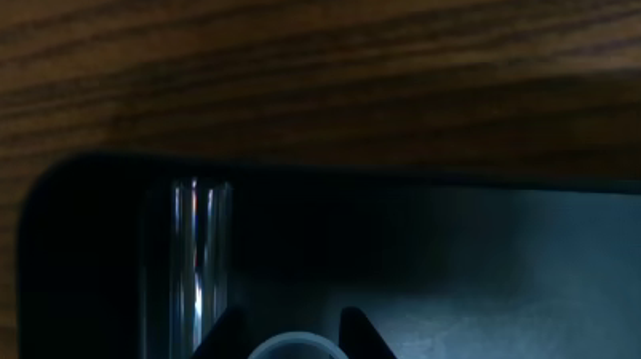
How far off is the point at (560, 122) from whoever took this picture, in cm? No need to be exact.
14 centimetres

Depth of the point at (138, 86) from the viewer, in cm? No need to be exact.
15 centimetres

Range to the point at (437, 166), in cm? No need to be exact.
15 centimetres

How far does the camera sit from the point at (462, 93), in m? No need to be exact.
0.14 metres

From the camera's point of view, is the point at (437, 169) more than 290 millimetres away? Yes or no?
no

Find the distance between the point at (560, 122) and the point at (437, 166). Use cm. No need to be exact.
3 centimetres

